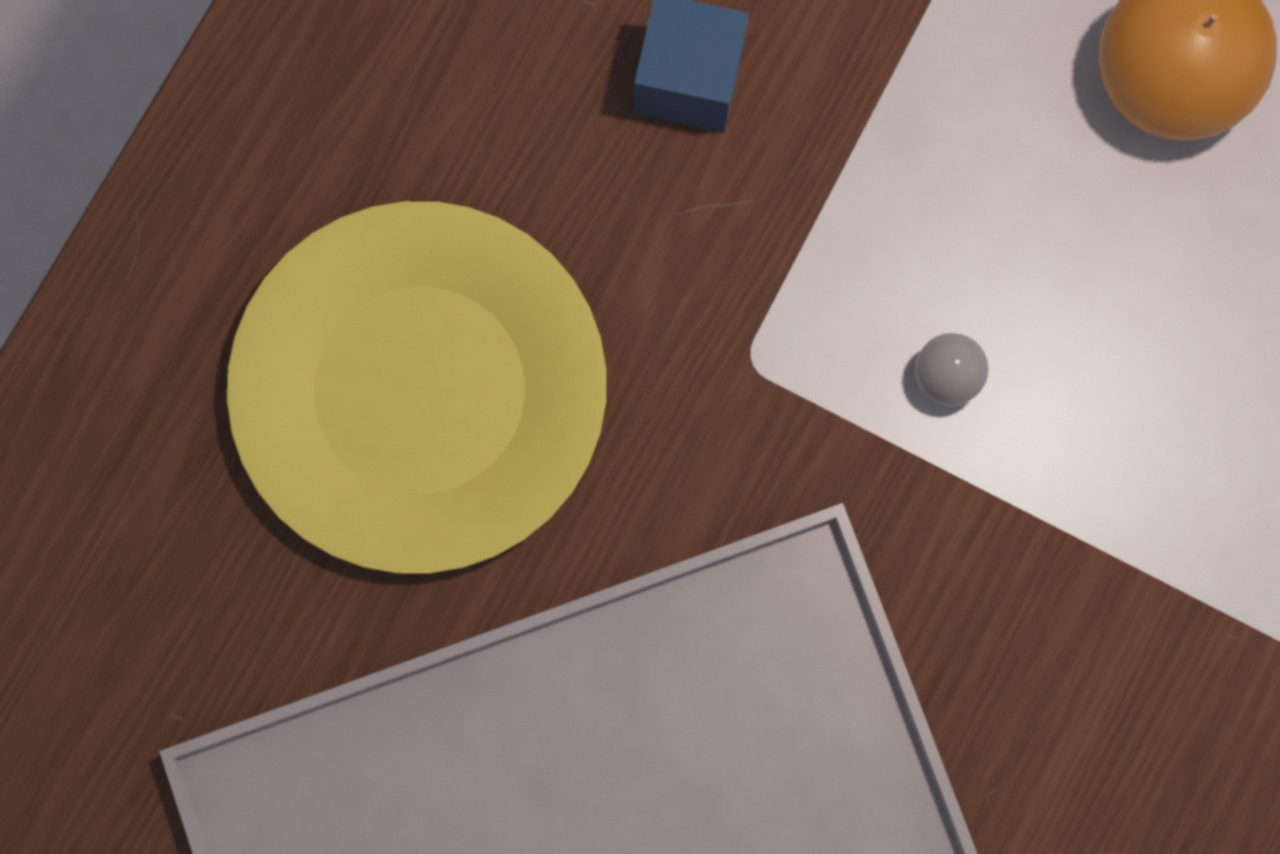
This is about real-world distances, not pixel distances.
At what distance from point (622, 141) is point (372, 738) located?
0.281 meters

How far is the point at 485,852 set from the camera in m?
0.935

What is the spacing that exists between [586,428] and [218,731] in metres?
0.199

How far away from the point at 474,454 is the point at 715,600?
120 millimetres

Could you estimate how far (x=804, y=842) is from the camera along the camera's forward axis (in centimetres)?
93.7

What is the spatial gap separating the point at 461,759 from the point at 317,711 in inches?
2.51

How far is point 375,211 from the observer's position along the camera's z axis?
96.9 centimetres

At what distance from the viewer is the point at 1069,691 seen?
95.2 cm

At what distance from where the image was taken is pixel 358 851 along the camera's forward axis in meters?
0.934

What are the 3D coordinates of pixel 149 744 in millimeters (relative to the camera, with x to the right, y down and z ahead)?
(-206, 133, 944)

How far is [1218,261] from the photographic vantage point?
984 mm

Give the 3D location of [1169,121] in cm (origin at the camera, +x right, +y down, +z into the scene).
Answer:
(22.3, -12.9, 94.9)

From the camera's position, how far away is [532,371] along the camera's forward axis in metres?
0.967

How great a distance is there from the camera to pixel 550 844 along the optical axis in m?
0.936
